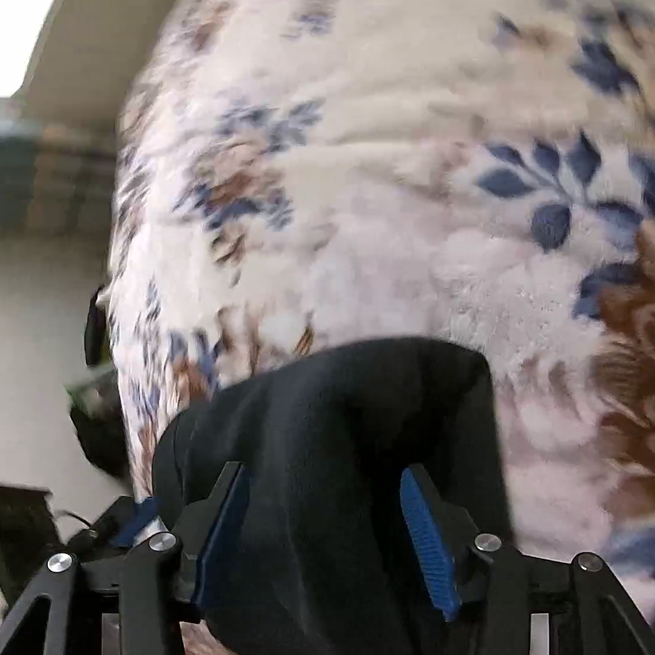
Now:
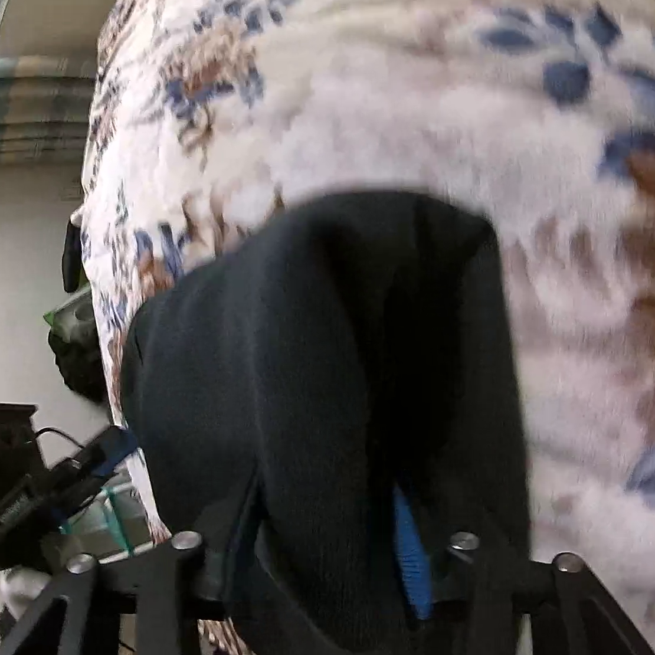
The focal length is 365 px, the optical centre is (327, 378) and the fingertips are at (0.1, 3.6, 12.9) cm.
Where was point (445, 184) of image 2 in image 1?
[448, 325]
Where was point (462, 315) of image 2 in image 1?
[460, 439]
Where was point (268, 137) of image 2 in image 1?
[297, 266]
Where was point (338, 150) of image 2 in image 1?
[359, 286]
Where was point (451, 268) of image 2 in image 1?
[450, 401]
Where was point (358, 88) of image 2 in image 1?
[375, 229]
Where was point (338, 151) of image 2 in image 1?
[359, 287]
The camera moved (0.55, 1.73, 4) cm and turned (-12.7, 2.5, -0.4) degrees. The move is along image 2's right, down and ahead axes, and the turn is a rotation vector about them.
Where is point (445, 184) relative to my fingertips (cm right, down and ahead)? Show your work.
Match in image 1: (448, 325)
Lens distortion: too large to triangulate
Depth by eye ≈ 13.7 cm
Right of the camera ≈ 5.2 cm
Down from the camera ≈ -8.4 cm
Offset = (right, down, depth) − fingertips = (5.2, -8.4, 13.7) − (0.1, 3.6, 12.9) = (5.1, -12.0, 0.8) cm
Between the fingers? no
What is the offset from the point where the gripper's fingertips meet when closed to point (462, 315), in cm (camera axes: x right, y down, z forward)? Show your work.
Match in image 1: (460, 439)
Lens distortion: too large to triangulate
Depth by eye ≈ 13.9 cm
Right of the camera ≈ 5.5 cm
Down from the camera ≈ -2.5 cm
Offset = (right, down, depth) − fingertips = (5.5, -2.5, 13.9) − (0.1, 3.6, 12.9) = (5.4, -6.1, 1.0) cm
Between the fingers? no
